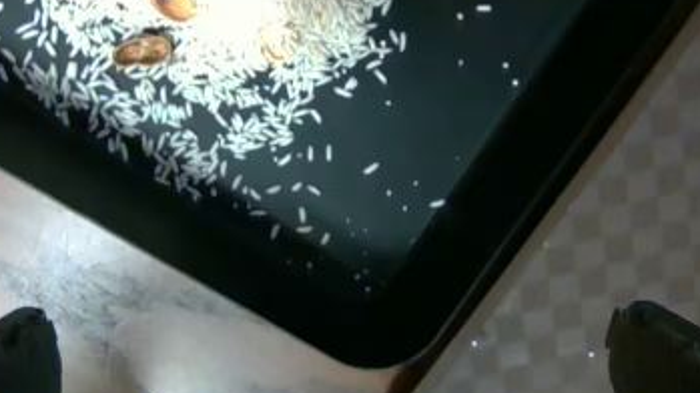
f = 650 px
Question: Do you know how far the fingertips are from the black tray @ [474, 135]?
Answer: 17.2 cm

